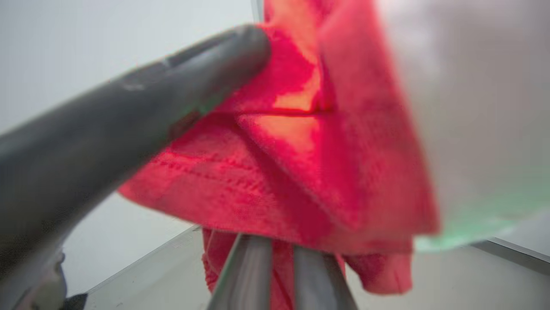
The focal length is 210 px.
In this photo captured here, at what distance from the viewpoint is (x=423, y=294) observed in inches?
22.31

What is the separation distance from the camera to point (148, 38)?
558 millimetres

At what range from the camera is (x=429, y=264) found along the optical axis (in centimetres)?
64.1

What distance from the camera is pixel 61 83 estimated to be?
45.2 cm

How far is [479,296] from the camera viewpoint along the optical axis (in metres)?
0.528

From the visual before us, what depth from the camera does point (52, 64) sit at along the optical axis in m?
0.438

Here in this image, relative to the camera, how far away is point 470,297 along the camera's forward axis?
53.2 cm

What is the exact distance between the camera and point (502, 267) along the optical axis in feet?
1.895
